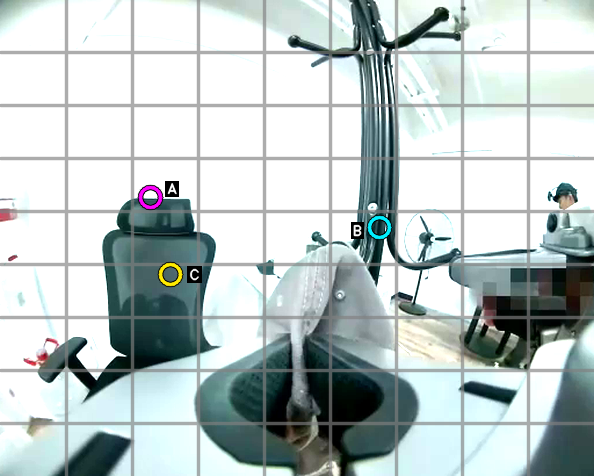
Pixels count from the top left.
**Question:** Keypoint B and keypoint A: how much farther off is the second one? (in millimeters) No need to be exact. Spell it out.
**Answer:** five hundred thirty-six millimetres

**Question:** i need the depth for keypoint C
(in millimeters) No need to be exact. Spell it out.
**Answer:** six hundred seventy-five millimetres

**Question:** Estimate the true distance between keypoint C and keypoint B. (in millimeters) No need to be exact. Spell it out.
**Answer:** eight hundred thirty-three millimetres

